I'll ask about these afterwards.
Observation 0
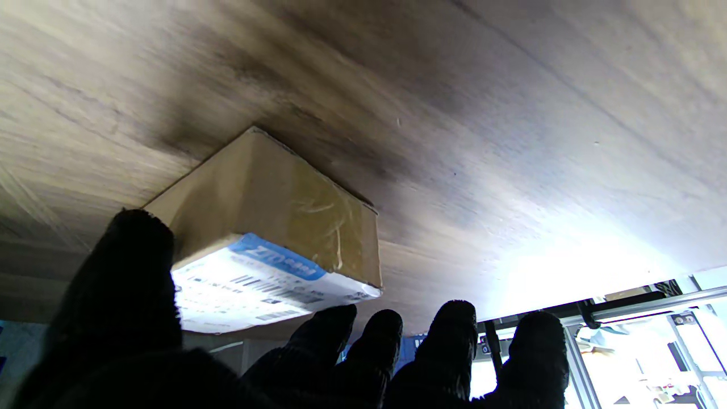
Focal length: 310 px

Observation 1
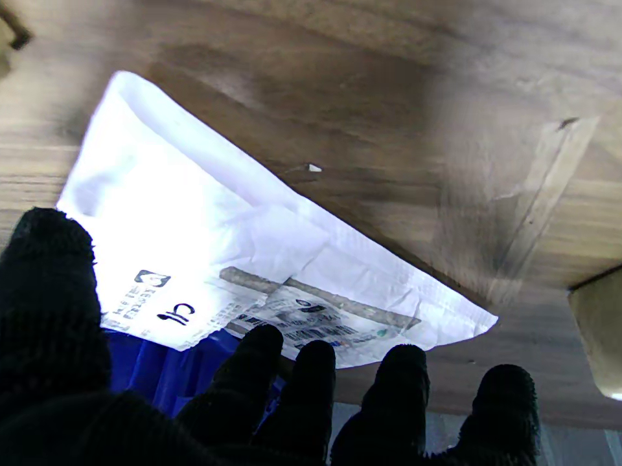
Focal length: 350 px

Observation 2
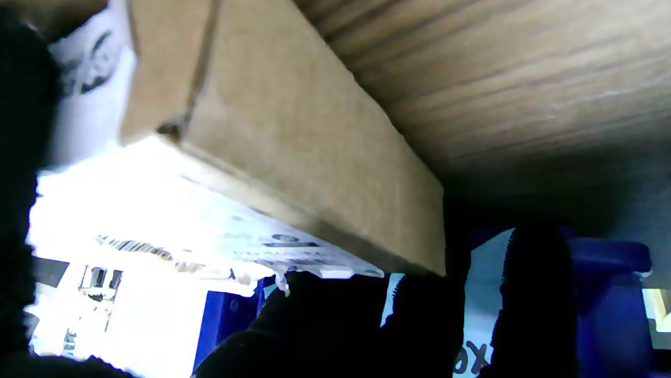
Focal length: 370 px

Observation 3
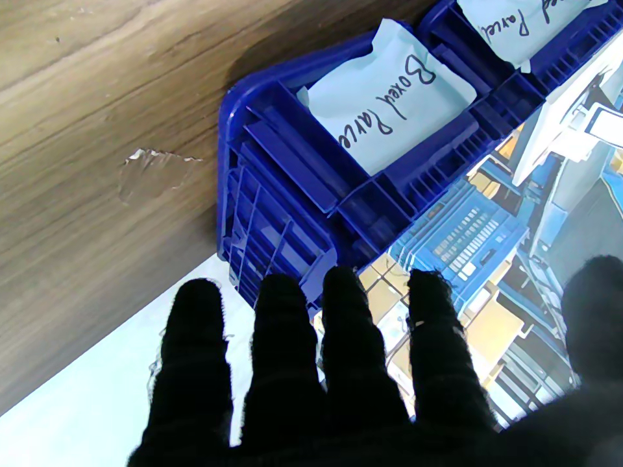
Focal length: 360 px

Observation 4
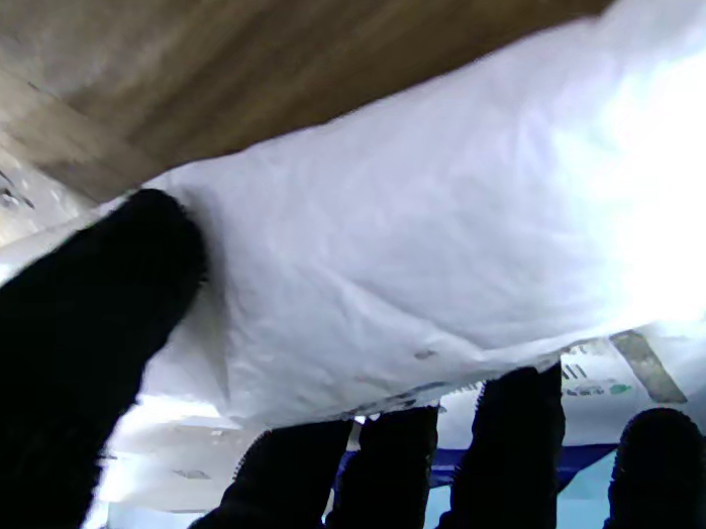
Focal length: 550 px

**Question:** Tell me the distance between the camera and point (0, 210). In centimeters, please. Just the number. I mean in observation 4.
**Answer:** 12.5

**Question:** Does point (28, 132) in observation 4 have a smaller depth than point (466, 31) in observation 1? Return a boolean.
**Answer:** False

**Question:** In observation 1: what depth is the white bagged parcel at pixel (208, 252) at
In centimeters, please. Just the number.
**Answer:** 12.0

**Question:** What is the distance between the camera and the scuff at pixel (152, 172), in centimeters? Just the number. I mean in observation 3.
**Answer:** 25.3

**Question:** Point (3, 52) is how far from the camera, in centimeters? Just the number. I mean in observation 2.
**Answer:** 5.4

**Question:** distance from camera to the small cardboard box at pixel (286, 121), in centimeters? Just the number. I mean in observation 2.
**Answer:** 5.6

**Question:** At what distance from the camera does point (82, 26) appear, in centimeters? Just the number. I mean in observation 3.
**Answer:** 14.6

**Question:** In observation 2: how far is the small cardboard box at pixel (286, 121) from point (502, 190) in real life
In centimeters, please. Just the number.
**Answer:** 9.7

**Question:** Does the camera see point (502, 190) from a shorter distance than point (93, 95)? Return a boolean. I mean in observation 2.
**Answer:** False

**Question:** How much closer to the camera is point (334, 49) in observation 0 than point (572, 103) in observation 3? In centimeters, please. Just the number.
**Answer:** 55.1

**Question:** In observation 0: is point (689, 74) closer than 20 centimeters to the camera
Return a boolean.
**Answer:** True

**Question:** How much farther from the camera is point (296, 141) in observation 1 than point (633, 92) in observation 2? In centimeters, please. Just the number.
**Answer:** 3.2

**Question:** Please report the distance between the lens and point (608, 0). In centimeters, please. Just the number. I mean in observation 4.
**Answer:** 7.0

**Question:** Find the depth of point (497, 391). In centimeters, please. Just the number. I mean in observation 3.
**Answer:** 46.7

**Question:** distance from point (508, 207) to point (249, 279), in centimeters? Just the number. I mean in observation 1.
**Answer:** 9.4

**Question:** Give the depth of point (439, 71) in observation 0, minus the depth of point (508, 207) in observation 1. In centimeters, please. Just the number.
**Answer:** -2.9

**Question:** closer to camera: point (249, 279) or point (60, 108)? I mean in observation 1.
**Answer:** point (60, 108)

